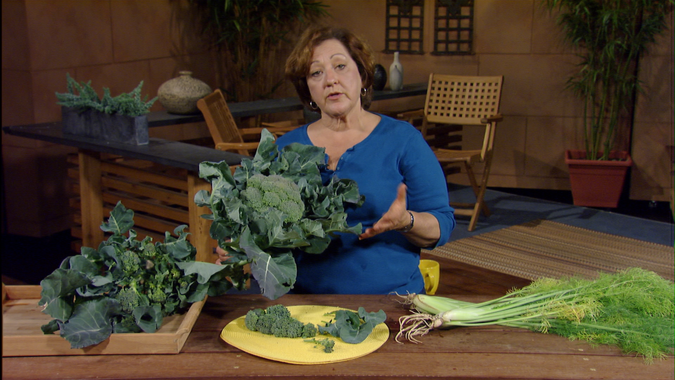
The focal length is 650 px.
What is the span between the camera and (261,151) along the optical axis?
147 cm

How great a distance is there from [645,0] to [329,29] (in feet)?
12.7

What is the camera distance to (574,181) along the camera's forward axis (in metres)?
5.18

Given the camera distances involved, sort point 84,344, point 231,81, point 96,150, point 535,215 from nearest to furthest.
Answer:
point 84,344
point 96,150
point 535,215
point 231,81

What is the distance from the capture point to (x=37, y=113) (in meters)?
4.24

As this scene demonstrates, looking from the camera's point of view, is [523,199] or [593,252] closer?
[593,252]

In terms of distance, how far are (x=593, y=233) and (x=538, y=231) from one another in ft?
1.22

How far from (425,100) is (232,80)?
6.03 feet

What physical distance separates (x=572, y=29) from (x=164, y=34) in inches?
130

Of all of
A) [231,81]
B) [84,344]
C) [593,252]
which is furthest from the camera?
[231,81]

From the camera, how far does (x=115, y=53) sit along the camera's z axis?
4809mm

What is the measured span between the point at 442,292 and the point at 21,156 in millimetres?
2932

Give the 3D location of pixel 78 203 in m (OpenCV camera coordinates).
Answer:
(-1.44, 0.07, 3.60)

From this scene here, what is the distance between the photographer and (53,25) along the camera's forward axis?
170 inches

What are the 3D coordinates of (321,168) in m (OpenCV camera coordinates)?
(-0.04, -0.06, 1.73)

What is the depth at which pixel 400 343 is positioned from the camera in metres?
1.24

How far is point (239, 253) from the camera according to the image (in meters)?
1.31

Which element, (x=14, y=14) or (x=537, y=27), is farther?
(x=537, y=27)

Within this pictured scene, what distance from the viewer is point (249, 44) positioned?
575cm

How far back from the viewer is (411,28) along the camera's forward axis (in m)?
5.80

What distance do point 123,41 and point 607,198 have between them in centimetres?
393

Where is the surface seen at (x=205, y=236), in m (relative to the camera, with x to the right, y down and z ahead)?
(-0.58, 0.21, 2.83)

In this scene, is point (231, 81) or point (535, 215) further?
point (231, 81)
